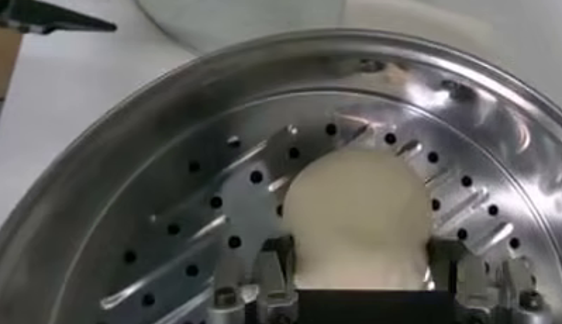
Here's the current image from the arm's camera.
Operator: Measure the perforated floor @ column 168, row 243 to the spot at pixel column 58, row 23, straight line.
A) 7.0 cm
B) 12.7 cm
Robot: B
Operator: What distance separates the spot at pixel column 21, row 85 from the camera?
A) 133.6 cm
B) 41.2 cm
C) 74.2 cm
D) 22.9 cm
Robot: B
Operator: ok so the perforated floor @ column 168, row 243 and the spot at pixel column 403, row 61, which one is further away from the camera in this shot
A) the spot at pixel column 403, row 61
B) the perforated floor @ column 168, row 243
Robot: B
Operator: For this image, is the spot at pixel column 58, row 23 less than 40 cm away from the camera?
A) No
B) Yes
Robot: B
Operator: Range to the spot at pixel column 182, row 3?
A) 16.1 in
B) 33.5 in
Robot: A
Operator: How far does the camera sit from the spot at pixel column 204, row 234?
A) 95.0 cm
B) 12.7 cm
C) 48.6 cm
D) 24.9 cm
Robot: D
